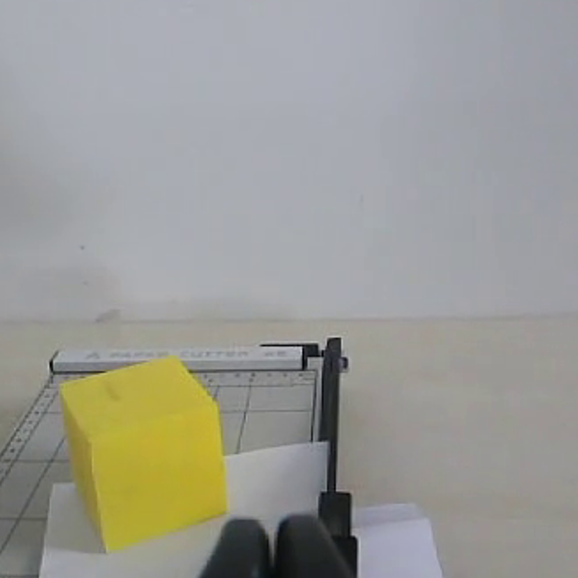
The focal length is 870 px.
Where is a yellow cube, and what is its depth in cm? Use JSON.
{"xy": [144, 419], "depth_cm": 38.6}
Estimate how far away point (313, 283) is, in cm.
69.1
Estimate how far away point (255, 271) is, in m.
0.691
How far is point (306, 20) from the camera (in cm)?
59.7
